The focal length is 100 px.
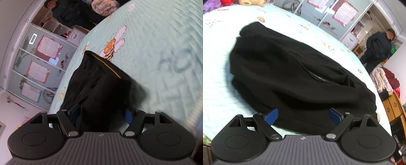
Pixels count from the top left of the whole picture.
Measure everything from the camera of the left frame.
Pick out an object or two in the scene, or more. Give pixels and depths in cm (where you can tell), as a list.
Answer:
- bee-printed mint bedspread (159, 50)
- cupboard (37, 63): 199.5 cm

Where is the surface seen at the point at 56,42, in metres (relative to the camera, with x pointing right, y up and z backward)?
(-1.116, 1.006, -2.035)

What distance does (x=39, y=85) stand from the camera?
2.144 meters

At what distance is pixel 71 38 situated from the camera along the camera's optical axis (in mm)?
2152

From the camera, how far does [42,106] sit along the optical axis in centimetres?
227.8

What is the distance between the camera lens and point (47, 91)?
2.263 m

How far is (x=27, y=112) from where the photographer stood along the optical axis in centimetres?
180.0

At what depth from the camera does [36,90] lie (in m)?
2.131

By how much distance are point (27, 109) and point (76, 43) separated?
7.092 feet

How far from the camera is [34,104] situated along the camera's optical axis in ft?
7.152

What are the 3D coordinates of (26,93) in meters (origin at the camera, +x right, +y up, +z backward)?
(-2.056, -0.304, -2.022)

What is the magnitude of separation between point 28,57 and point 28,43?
36.6 cm

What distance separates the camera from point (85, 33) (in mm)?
2387

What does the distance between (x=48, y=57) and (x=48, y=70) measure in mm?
335

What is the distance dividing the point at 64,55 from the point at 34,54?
81.9cm
